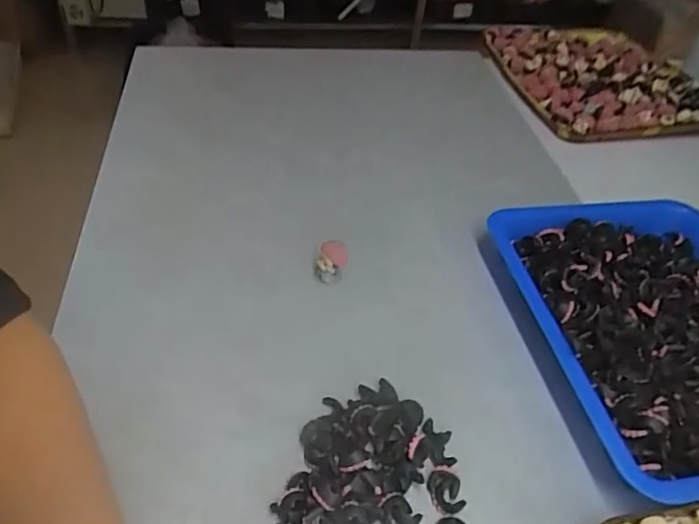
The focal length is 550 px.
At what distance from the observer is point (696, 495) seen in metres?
0.27

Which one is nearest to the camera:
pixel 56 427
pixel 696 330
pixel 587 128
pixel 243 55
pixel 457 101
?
pixel 56 427

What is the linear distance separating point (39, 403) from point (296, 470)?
0.415ft

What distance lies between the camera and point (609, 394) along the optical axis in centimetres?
30.5

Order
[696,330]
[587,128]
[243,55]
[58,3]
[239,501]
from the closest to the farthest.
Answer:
[239,501], [696,330], [587,128], [243,55], [58,3]

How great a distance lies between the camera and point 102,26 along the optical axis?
1.80 m

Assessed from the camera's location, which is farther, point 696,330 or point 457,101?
point 457,101

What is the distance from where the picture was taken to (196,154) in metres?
0.69

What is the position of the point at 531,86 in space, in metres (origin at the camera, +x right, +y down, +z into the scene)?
(0.192, -0.186, 0.591)

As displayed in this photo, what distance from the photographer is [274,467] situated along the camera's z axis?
0.937 feet

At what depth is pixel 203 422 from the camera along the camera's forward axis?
0.30 m

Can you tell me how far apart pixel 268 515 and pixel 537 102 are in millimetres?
477

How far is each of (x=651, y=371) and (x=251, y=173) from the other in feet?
1.74

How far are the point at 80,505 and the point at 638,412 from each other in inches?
10.58

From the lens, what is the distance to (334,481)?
0.27 meters

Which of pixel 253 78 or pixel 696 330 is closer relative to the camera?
pixel 696 330

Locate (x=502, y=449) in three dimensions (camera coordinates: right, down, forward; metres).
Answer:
(0.084, 0.103, 0.306)

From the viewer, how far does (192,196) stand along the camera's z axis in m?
0.77

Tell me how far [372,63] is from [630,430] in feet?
1.61

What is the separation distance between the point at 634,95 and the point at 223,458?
1.731 feet

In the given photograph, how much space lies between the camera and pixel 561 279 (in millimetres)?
350

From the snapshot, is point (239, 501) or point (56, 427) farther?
point (239, 501)

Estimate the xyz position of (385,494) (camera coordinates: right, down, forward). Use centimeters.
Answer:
(1.7, 11.4, 27.1)
